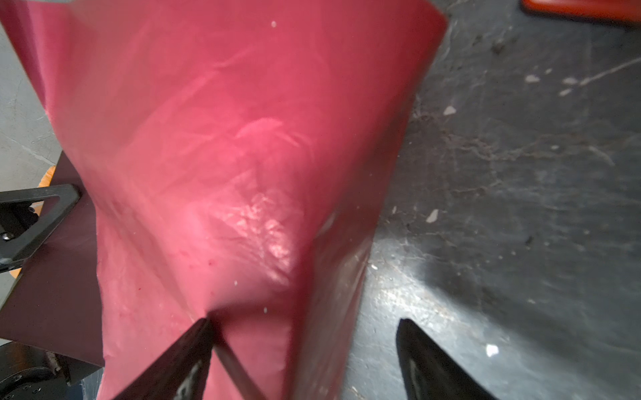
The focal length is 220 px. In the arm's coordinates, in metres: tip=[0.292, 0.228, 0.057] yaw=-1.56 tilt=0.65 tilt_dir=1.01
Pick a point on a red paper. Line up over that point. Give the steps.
Red paper: at (228, 113)
Going straight down, the gripper lands at: (304, 328)
Offset right in the picture ≈ -0.005 m
Offset up in the picture ≈ 0.076 m
Picture right, in the arm's axes = (cos(yaw), sin(yaw)) = (cos(-1.56), sin(-1.56)) = (0.011, -1.000)
Picture up, in the arm's axes = (-sin(yaw), cos(yaw)) = (1.000, 0.011)
Move = offset right * picture right + offset up * picture up = -0.005 * (0.011, -1.000) + 0.076 * (1.000, 0.011) = (0.076, 0.006) m
Target = tip + move = (0.292, 0.228) + (0.076, 0.006) = (0.368, 0.234) m
Length of the move = sqrt(0.076^2 + 0.006^2) = 0.076 m
Lined up before the move (within 0.02 m)? 0.076 >= 0.02, so no
